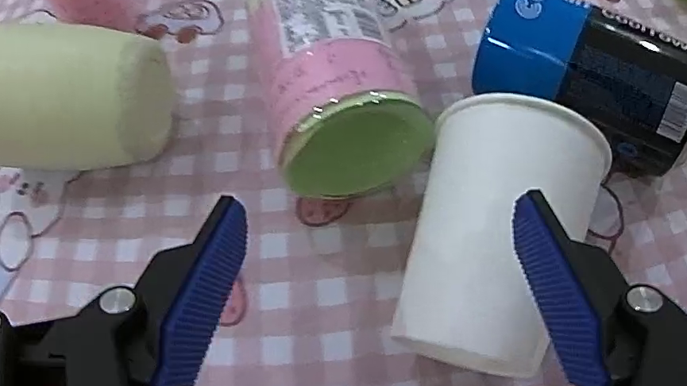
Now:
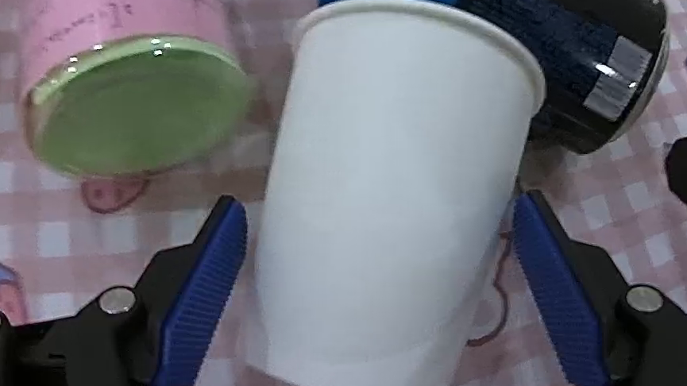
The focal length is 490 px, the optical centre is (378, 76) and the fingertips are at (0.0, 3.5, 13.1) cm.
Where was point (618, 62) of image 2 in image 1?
[677, 99]
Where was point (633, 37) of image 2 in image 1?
[686, 82]
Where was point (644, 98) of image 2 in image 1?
out of view
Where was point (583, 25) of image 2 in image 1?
[651, 76]
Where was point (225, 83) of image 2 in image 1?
[420, 126]
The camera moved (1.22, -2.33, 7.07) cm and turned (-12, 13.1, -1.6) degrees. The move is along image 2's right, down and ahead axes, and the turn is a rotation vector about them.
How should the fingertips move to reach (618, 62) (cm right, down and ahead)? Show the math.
Same point in image 1: (677, 99)
Lens distortion: too large to triangulate
Depth by eye ≈ 13.4 cm
Right of the camera ≈ 7.2 cm
Down from the camera ≈ -0.4 cm
From the fingertips = (right, down, depth) - fingertips = (7.2, -0.4, 13.4) - (0.0, 3.5, 13.1) = (7.2, -3.9, 0.3) cm
Between the fingers? no
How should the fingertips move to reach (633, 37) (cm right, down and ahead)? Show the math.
Same point in image 1: (686, 82)
Lens distortion: too large to triangulate
Depth by eye ≈ 13.4 cm
Right of the camera ≈ 7.7 cm
Down from the camera ≈ -1.2 cm
From the fingertips = (right, down, depth) - fingertips = (7.7, -1.2, 13.4) - (0.0, 3.5, 13.1) = (7.7, -4.7, 0.3) cm
Between the fingers? no
